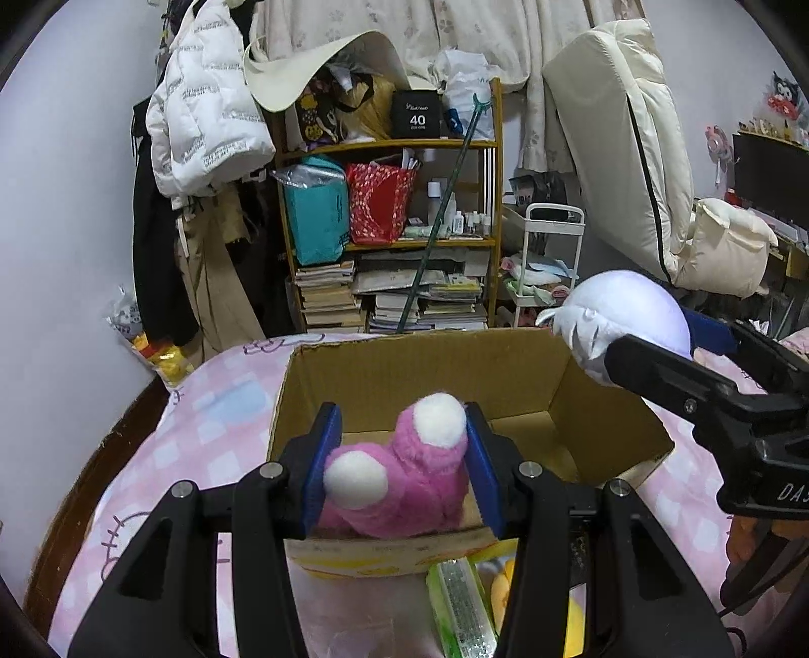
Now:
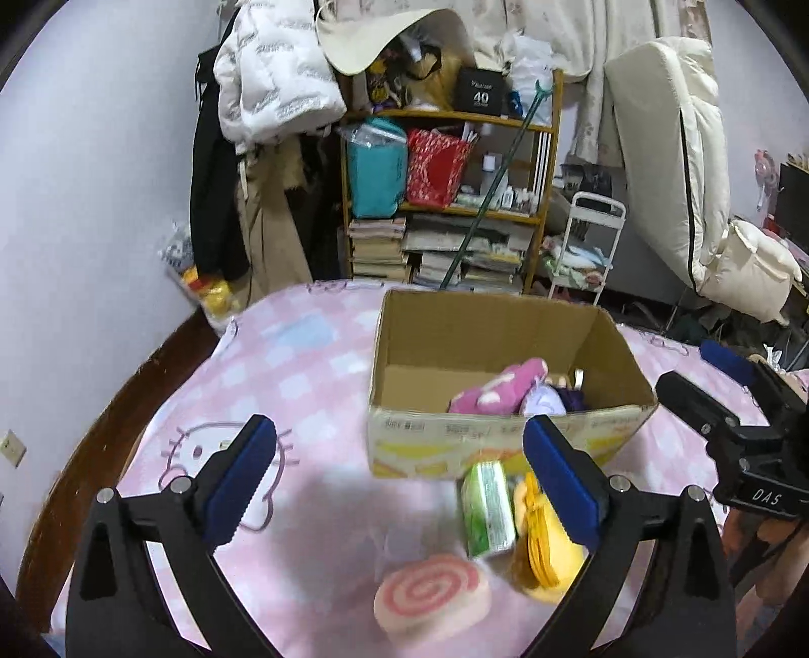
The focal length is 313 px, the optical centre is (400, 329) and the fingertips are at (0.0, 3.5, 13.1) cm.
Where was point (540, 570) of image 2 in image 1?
out of view
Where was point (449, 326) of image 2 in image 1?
[383, 381]
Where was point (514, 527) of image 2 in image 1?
[496, 635]
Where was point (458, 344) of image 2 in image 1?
[401, 401]
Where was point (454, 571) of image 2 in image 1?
out of view
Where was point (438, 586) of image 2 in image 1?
out of view
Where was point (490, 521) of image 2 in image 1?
[461, 632]
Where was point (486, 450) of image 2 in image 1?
[443, 554]
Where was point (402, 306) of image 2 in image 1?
[316, 365]
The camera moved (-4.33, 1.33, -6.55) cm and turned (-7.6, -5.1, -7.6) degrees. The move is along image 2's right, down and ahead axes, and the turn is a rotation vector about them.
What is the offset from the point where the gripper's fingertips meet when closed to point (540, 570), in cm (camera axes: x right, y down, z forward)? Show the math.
Same point in image 1: out of view, so can't triangulate
Estimated depth: about 14.9 cm
Right of the camera: about 9.6 cm
Down from the camera: about 16.4 cm
From the fingertips = (right, down, depth) - fingertips = (9.6, 16.4, 14.9) - (0.0, 3.5, 13.1) = (9.6, 12.9, 1.8) cm
Between the fingers? no
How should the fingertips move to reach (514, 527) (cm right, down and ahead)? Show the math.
Same point in image 1: (496, 635)
Lens distortion: too large to triangulate
Estimated depth: about 18.7 cm
Right of the camera: about 8.5 cm
Down from the camera: about 14.7 cm
From the fingertips = (right, down, depth) - fingertips = (8.5, 14.7, 18.7) - (0.0, 3.5, 13.1) = (8.5, 11.2, 5.6) cm
Between the fingers? no
